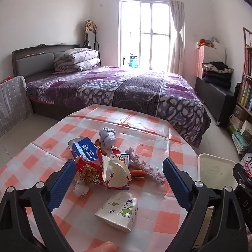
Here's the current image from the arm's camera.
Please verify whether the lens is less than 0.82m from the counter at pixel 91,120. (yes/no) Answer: yes
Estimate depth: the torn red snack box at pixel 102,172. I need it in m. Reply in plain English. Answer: The torn red snack box at pixel 102,172 has a depth from the camera of 0.241m.
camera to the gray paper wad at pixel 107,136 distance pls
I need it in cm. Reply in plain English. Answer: From the lens, the gray paper wad at pixel 107,136 is about 38.7cm away.
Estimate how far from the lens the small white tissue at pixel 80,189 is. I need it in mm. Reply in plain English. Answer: Along the camera's viewing axis, the small white tissue at pixel 80,189 is 233mm out.
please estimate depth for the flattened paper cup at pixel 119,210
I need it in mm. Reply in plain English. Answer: The flattened paper cup at pixel 119,210 sits 192mm from the camera.
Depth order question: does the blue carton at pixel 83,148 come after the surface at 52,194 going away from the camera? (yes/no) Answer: yes
